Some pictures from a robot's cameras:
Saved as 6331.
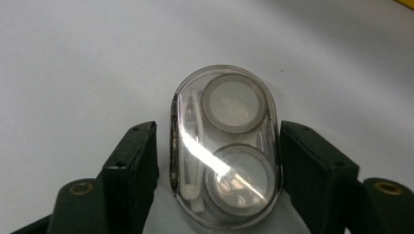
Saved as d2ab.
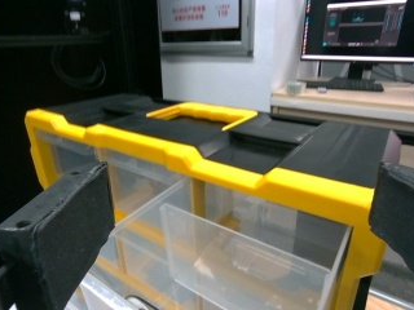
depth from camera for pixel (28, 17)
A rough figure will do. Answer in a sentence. The estimated depth of pixel (28, 17) from the camera is 113 cm.
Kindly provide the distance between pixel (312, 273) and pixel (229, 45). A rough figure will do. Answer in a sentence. Measured in 3D, the distance from pixel (312, 273) to pixel (229, 45) is 136 cm.
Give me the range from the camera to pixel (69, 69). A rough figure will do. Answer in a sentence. From the viewpoint of this photo, pixel (69, 69) is 131 cm away.
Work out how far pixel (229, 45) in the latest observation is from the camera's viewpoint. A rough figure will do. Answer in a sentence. The distance from the camera to pixel (229, 45) in the latest observation is 137 cm.
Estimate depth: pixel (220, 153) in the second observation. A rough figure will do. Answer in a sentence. The range from the camera to pixel (220, 153) in the second observation is 23 cm.
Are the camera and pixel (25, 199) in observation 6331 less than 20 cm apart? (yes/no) Yes.
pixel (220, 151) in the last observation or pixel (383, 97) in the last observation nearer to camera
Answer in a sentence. Of pixel (220, 151) in the last observation and pixel (383, 97) in the last observation, nearest the camera position is pixel (220, 151) in the last observation.
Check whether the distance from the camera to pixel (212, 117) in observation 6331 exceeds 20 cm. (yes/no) No.
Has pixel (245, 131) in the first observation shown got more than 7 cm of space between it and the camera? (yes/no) Yes.
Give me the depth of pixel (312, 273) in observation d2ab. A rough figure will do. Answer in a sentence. Seen from the camera, pixel (312, 273) in observation d2ab lies at a depth of 14 cm.
